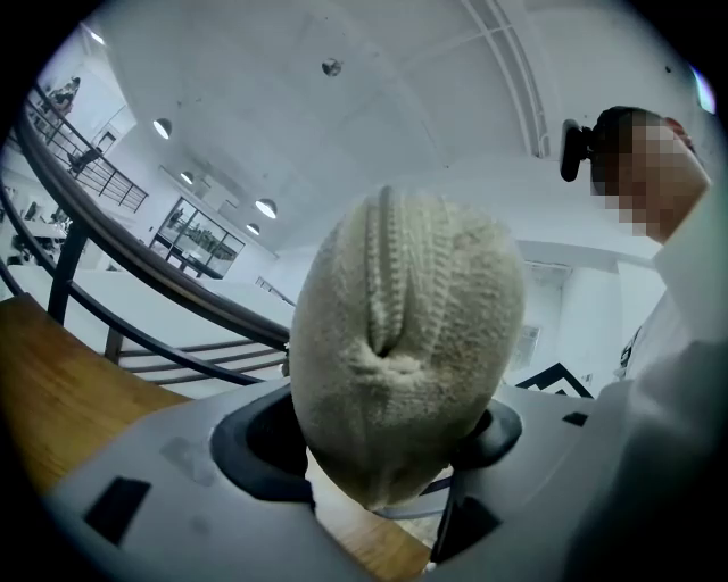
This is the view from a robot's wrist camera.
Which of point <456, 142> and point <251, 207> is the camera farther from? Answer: point <251, 207>
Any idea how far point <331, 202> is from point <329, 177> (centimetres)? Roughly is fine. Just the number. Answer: 73
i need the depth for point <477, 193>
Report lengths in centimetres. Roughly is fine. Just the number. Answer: 144
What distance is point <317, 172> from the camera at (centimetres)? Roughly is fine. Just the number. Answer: 292
